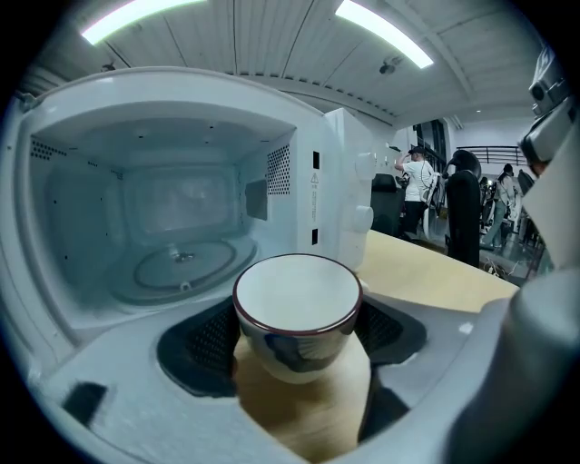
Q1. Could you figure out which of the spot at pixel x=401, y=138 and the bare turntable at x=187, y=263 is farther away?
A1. The spot at pixel x=401, y=138.

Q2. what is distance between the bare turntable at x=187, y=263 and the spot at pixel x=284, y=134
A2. 22.3 centimeters.

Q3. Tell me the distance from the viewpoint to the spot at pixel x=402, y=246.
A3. 34.2 centimeters.

